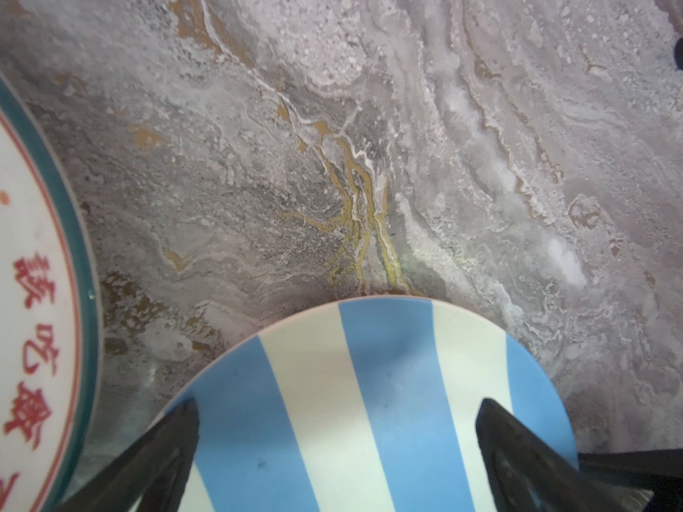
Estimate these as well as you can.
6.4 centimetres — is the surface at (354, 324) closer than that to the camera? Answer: Nope
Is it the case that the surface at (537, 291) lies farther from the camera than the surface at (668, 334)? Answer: Nope
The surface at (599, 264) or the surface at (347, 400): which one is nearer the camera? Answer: surface at (347, 400)
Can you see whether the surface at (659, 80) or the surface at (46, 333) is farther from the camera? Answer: surface at (659, 80)
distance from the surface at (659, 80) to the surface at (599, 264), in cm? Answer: 9.8
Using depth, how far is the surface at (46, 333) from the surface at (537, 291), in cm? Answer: 19.1
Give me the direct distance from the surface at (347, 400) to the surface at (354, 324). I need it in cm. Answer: 3.0
